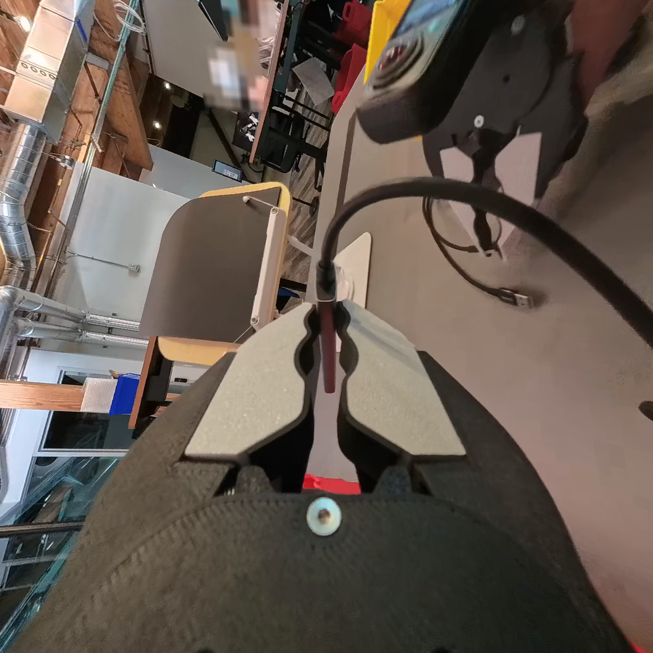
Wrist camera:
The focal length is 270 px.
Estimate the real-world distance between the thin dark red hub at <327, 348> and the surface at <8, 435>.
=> I get 461.4 centimetres.
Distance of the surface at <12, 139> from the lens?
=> 248.4 centimetres from the camera.
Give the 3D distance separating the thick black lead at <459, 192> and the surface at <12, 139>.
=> My estimate is 411.6 centimetres.
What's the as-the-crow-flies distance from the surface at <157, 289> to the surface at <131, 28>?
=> They're about 585.5 centimetres apart.
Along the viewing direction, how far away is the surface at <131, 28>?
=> I'd say 390.5 centimetres.
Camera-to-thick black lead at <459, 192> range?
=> It's about 6.1 centimetres away.
